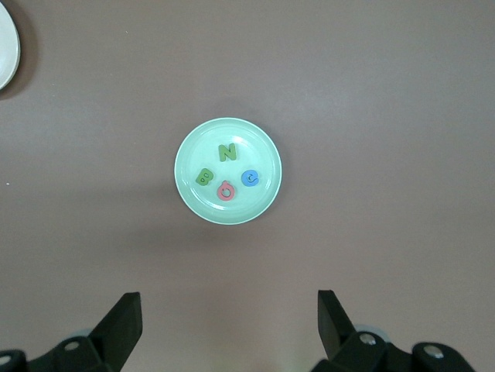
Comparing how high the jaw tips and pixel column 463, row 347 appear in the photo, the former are higher.
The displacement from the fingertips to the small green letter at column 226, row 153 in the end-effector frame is 3 centimetres to the left, 8 centimetres up and 41 centimetres forward.
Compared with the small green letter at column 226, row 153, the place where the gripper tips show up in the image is lower.
